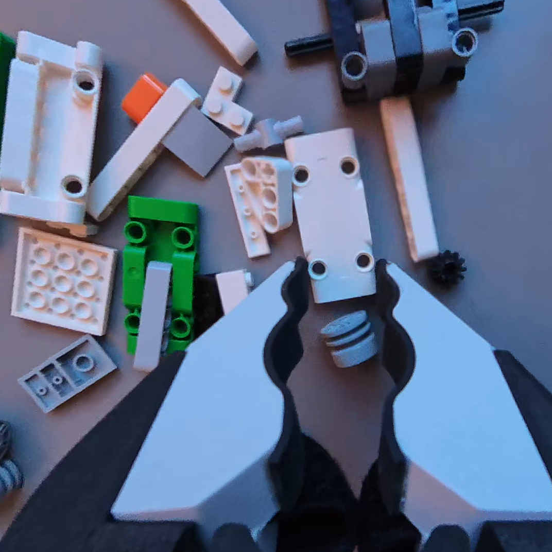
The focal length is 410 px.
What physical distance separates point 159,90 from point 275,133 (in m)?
0.039

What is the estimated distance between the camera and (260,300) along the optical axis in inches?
4.50

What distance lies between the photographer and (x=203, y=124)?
149 mm

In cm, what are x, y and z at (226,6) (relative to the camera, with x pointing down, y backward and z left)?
(-8.7, -14.8, 1.4)

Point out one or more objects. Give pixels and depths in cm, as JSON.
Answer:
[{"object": "black gear", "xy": [446, 265], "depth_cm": 14.1}, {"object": "white square plate", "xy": [63, 280], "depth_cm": 16.4}, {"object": "small grey ribbed hub", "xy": [349, 339], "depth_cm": 13.8}, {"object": "white four-hole panel", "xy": [335, 216], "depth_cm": 14.5}, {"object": "white beam", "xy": [411, 181], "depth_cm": 13.8}]

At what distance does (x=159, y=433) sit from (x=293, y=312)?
4.5 cm

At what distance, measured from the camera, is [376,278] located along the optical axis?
139 millimetres

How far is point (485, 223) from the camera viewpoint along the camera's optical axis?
0.142 m

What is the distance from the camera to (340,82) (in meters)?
0.140

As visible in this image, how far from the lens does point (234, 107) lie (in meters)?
0.147

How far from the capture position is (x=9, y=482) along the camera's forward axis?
0.572 ft

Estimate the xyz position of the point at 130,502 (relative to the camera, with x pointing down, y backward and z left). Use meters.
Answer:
(0.035, -0.066, 0.022)

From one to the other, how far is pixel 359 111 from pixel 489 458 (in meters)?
0.120

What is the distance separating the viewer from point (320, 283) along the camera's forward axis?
5.78 inches

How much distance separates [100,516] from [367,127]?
13.2cm
